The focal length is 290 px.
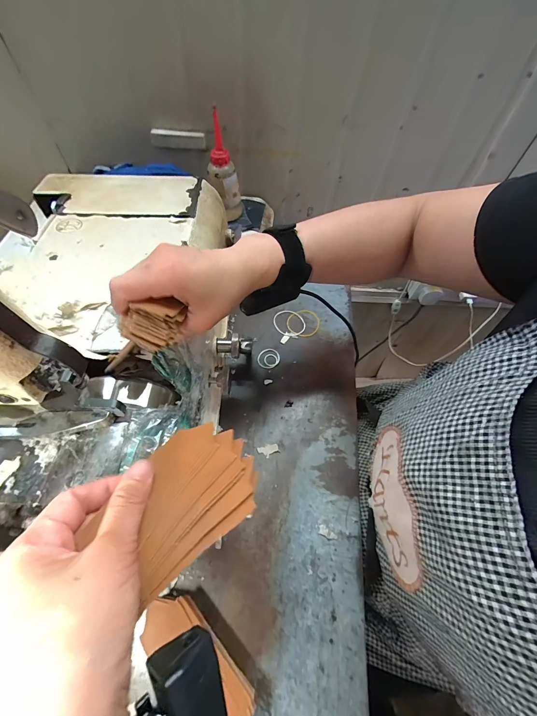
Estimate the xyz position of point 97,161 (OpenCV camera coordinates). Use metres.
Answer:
(-0.371, -0.427, 0.630)

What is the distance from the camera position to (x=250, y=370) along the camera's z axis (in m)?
0.432

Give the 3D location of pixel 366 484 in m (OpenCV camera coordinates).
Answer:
(0.117, 0.151, 0.347)

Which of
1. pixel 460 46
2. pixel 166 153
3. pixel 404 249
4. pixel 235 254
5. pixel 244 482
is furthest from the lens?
pixel 166 153

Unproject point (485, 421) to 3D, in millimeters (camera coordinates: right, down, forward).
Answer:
(136, 40, 182)

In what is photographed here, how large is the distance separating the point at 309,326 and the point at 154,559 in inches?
14.84

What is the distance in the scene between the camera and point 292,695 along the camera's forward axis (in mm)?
253

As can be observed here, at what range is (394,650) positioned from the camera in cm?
30.6

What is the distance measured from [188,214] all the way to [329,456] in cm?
36.9

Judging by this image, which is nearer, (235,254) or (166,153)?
(235,254)

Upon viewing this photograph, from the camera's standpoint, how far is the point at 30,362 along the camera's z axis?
16.8 centimetres

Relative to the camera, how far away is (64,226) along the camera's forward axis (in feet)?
1.222

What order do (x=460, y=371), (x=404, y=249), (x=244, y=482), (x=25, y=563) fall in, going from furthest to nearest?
(x=404, y=249), (x=460, y=371), (x=244, y=482), (x=25, y=563)

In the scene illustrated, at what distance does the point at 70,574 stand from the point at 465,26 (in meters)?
0.676

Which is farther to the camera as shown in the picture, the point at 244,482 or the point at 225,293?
the point at 225,293

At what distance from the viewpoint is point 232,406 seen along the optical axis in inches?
15.64

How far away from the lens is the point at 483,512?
0.548ft

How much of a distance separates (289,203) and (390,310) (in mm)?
465

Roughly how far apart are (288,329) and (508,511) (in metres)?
0.349

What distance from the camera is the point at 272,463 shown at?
1.177 feet

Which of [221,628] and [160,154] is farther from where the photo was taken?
[160,154]

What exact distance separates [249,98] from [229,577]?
2.255ft

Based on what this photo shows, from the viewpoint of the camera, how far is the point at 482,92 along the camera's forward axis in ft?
1.632
